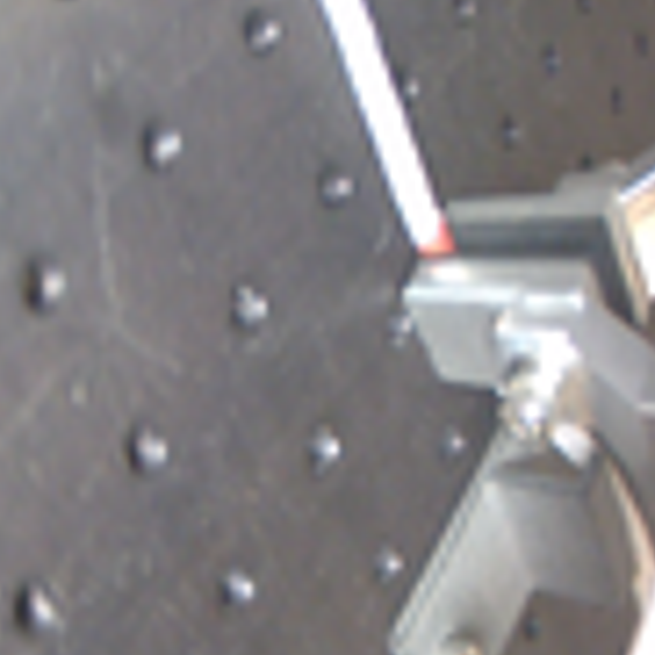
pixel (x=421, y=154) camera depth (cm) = 15.0
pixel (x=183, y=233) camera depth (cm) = 11.6
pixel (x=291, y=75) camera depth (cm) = 12.9
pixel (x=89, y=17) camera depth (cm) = 10.5
